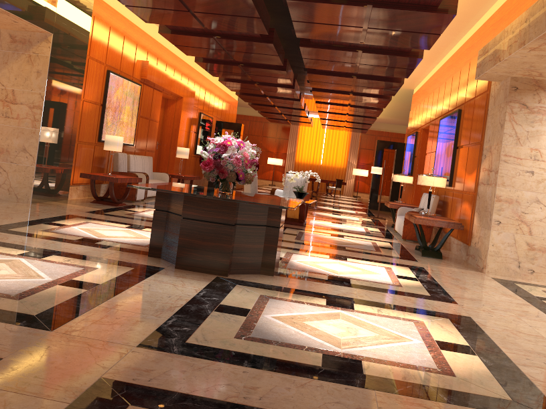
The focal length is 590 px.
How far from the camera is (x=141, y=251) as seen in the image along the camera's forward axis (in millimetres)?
6398

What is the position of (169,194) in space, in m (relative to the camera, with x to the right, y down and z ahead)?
(-1.07, -0.10, 6.08)

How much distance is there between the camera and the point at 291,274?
624 cm

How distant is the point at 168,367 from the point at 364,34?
7249 millimetres

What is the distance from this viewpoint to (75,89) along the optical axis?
10.2m

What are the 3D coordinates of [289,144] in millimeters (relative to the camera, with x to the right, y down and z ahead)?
(892, -3361, 32973)

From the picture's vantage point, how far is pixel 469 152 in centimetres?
1002

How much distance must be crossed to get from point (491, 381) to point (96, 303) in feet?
8.43

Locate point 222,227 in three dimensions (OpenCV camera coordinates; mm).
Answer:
(-477, 214, 5636)

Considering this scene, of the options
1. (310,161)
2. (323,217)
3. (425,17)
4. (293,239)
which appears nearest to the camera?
(425,17)

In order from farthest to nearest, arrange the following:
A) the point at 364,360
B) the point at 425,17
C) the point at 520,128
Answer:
the point at 520,128 → the point at 425,17 → the point at 364,360

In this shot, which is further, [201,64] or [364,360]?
[201,64]

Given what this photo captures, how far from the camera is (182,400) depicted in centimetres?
272

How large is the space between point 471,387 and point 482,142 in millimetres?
6511

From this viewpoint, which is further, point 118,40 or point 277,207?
point 118,40

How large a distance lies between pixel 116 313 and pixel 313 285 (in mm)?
2370

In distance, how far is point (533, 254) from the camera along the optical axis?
830 cm

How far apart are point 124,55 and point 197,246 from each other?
26.3ft

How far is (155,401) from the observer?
8.76 ft

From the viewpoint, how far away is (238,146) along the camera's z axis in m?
6.22

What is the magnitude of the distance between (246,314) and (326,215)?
11.1 meters

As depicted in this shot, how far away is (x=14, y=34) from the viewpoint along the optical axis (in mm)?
9238

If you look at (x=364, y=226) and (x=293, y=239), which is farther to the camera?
(x=364, y=226)
